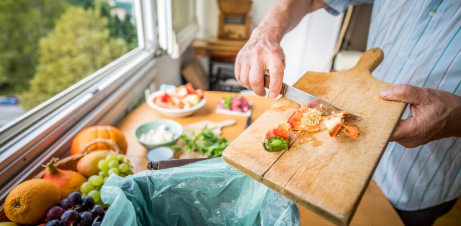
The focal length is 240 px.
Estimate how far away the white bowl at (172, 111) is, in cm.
129.4
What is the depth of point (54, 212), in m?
0.584
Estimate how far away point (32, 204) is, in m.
0.569
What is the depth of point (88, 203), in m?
0.633
